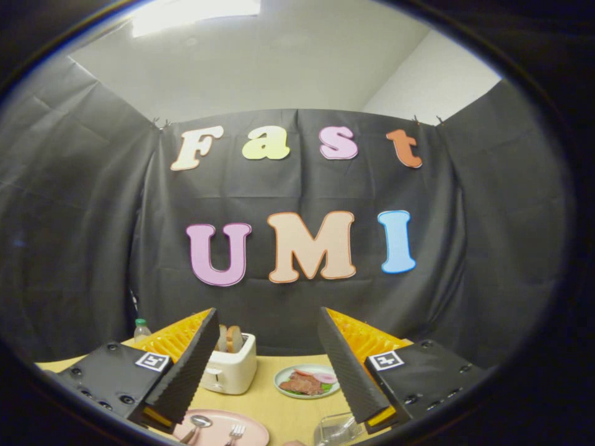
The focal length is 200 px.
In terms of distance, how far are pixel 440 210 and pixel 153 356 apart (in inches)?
45.63

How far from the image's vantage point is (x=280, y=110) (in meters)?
1.052

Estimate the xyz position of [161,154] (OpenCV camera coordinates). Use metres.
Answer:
(-0.792, -0.486, 0.947)

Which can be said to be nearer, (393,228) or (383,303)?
(383,303)

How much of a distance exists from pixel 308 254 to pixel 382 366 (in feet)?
2.512

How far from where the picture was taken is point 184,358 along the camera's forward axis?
6.4 cm

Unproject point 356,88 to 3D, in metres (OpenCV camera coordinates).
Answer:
(0.845, -2.022, 2.003)

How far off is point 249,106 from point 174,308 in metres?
2.601

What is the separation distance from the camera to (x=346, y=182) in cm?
91.5

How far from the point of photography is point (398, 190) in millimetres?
906

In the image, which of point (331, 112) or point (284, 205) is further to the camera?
point (331, 112)

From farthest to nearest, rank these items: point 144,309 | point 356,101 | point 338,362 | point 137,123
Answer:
point 356,101 → point 137,123 → point 144,309 → point 338,362

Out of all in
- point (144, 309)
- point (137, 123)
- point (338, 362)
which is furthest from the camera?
point (137, 123)

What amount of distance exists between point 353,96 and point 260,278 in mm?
2781

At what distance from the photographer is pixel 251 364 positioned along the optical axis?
1.409 feet

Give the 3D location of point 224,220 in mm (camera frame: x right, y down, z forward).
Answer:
(-323, -13, 856)

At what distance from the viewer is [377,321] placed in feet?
2.406

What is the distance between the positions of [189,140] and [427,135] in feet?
4.931

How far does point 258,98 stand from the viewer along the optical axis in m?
2.057

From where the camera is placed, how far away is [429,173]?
3.073ft

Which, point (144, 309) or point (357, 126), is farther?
point (357, 126)

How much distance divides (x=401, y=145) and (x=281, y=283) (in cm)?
106.7

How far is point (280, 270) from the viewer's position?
80.1 cm
